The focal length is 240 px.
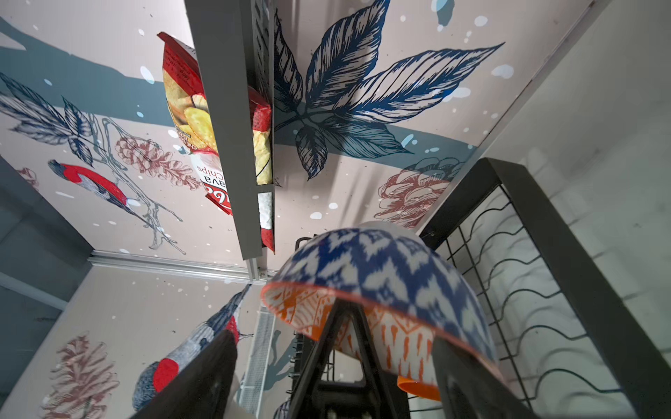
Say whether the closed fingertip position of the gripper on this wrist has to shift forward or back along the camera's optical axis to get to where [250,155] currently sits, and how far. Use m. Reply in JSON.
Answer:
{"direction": "forward", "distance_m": 0.169}

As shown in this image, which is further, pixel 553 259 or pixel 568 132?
pixel 568 132

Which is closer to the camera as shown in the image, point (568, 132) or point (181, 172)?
point (568, 132)

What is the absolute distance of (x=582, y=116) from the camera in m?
0.247

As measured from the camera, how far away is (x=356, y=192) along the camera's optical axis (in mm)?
548

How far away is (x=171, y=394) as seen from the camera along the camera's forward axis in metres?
0.063

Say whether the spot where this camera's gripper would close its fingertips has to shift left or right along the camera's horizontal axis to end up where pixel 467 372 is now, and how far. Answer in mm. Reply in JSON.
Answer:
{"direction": "right", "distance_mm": 41}

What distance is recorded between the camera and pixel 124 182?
55.8cm

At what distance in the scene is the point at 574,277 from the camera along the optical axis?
18.5 cm

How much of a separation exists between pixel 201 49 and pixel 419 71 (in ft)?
0.962

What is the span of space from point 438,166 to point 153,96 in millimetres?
528

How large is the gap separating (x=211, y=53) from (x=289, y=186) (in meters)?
0.372

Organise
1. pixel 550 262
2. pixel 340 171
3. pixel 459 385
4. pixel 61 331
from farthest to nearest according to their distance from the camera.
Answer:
pixel 61 331 → pixel 340 171 → pixel 550 262 → pixel 459 385

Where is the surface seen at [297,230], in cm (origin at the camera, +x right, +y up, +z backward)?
(-10.4, -6.6, -67.8)

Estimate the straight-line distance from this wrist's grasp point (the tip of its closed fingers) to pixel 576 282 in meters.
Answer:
0.209

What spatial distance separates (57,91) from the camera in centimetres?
40.1

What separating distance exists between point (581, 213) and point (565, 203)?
0.017m

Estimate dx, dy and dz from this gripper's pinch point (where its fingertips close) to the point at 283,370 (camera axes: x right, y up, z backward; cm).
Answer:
(-15.4, -42.6, -63.3)

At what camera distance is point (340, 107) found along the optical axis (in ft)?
1.305

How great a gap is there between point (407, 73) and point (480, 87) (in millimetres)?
113

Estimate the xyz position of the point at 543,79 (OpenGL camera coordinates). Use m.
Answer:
(0.266, 0.151, -0.298)

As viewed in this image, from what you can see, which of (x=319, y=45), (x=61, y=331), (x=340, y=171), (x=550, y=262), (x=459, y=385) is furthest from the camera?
(x=61, y=331)

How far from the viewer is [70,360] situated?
64.6 cm

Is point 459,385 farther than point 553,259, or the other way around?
point 553,259

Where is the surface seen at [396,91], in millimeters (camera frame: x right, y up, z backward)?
(98, 170, -372)

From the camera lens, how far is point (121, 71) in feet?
1.217

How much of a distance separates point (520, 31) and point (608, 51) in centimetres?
10.1
